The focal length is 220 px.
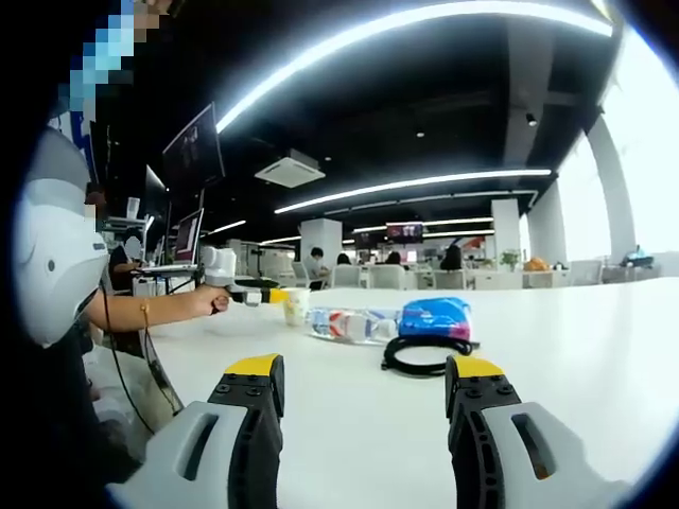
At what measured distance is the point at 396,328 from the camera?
0.405 meters

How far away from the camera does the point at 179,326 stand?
0.391 m

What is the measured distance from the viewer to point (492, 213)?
4715 millimetres

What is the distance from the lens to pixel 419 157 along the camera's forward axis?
3.650m

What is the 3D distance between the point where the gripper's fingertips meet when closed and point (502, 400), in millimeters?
81

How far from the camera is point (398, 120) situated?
2.722 m

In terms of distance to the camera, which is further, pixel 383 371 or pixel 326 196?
pixel 326 196

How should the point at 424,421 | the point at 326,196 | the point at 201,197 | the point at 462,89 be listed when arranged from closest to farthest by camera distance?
the point at 424,421 < the point at 201,197 < the point at 462,89 < the point at 326,196

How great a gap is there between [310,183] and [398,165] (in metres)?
1.870

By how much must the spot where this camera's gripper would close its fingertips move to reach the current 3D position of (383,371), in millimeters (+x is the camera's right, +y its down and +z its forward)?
(20, 96, 144)

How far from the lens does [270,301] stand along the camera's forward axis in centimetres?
43.9

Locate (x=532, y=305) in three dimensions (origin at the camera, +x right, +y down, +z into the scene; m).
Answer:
(0.562, 0.158, 0.566)

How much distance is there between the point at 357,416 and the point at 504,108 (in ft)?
11.453

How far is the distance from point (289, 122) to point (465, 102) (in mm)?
2415

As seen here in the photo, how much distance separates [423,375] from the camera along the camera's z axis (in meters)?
0.250

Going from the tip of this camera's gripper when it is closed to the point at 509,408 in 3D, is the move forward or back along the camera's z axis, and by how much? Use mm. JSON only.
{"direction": "back", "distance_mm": 76}

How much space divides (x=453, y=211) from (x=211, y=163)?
5483 millimetres

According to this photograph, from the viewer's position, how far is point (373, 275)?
10.582ft

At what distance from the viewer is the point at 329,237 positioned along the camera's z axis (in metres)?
5.362

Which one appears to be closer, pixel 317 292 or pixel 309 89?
pixel 317 292

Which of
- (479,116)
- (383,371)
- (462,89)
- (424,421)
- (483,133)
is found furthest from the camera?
(483,133)

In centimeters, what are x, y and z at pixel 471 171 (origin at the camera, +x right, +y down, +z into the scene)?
(223.7, -173.5, 389.0)

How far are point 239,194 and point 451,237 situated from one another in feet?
17.208

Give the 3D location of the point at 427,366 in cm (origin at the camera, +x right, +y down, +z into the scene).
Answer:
(8.5, 13.8, 25.4)

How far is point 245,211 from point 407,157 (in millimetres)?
4326

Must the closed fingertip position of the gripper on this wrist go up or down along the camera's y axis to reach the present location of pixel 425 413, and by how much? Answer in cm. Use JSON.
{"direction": "down", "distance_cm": 9.2}

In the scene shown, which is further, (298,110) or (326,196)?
(326,196)
